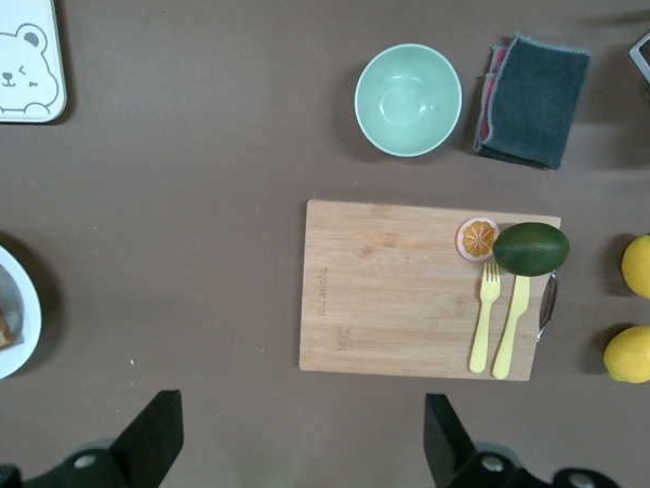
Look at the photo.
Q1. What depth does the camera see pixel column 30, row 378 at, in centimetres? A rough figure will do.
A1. 61 cm

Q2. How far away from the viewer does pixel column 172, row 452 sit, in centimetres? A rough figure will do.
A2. 14 cm

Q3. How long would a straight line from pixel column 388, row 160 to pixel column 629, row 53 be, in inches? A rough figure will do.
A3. 12 in

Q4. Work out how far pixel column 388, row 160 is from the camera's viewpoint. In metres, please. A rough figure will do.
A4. 0.53 m

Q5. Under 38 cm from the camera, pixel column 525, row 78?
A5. No

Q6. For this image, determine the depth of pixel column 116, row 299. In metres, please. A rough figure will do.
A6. 0.58 m

